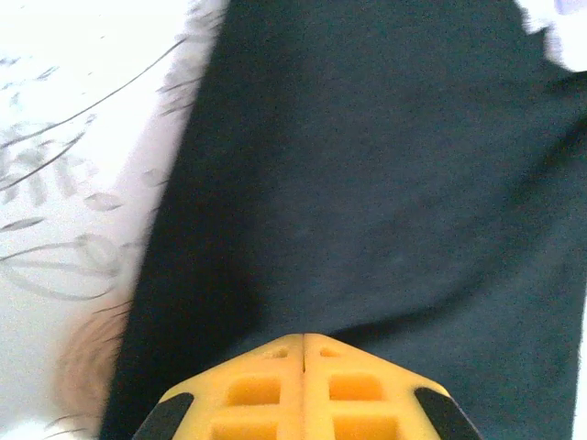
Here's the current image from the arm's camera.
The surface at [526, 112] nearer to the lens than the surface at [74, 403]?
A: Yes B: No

B

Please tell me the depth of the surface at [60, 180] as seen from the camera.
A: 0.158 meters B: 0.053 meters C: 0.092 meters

C

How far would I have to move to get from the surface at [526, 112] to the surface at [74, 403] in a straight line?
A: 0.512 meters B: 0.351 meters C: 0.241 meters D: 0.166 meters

C

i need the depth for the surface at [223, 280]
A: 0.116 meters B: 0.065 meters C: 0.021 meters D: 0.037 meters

A

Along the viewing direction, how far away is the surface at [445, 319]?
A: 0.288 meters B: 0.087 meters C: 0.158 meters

C

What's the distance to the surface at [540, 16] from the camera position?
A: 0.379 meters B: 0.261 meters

B

